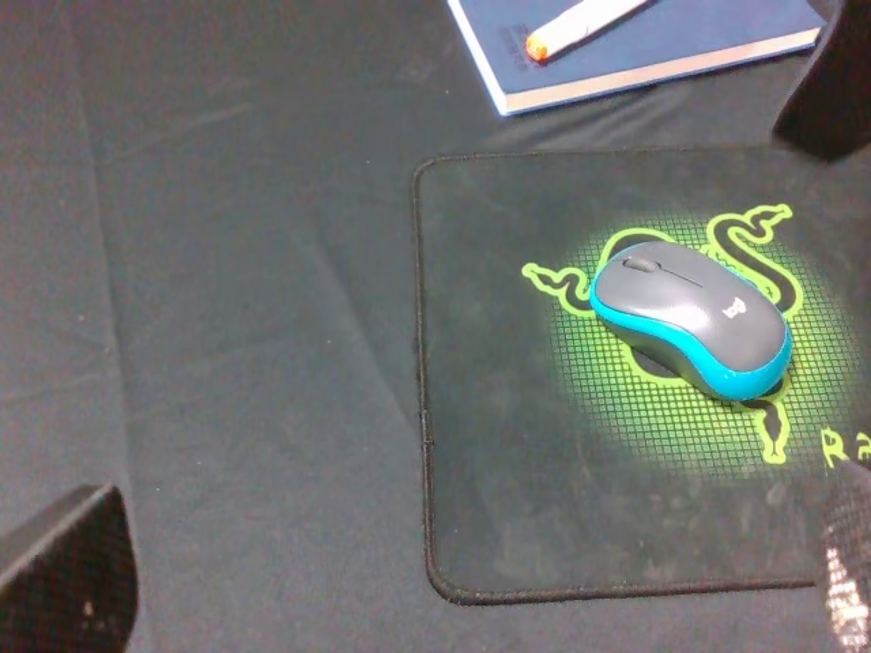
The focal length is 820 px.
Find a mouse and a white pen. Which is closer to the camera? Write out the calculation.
Mouse: at (670, 299), depth ≈ 36.9 cm
White pen: at (591, 23), depth ≈ 49.1 cm
Comparison: 36.9 < 49.1
Answer: mouse
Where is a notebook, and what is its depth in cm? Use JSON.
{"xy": [672, 40], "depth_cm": 49.8}
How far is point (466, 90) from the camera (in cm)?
49.3
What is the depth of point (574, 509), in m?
0.36
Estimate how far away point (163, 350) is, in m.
0.40
